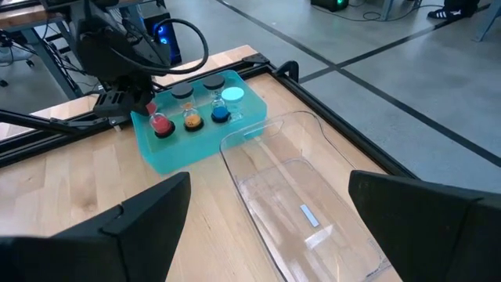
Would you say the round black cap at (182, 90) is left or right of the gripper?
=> Left
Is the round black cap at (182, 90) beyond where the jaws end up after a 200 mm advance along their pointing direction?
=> Yes
